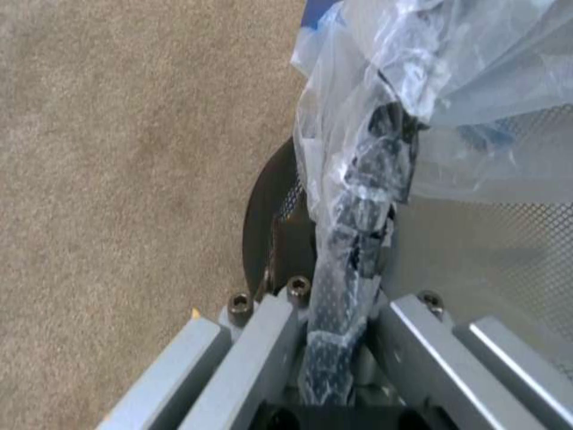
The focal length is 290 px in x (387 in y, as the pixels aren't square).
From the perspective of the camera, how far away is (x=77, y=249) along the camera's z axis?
344 millimetres

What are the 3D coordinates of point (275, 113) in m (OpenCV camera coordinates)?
(-0.016, -0.105, 0.392)

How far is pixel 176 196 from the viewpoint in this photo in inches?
14.46

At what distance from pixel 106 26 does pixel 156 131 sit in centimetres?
12.3

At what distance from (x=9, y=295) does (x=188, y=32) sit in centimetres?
32.3

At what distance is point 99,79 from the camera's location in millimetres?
366

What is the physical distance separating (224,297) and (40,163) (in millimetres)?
257

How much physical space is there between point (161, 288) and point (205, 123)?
6.57 inches

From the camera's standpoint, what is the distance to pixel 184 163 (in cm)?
37.2

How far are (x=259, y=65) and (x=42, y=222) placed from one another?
30.6 centimetres

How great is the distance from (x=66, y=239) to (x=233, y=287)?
20.4 centimetres

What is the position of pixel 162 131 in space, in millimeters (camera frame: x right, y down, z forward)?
(-160, -83, 371)

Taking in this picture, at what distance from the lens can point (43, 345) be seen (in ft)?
1.084

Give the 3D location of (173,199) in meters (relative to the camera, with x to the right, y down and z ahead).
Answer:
(-0.144, -0.016, 0.366)

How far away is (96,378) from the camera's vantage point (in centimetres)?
33.5

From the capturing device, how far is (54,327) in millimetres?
334

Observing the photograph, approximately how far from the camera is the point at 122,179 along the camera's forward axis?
0.359m

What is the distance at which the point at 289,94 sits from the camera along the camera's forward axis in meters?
0.396
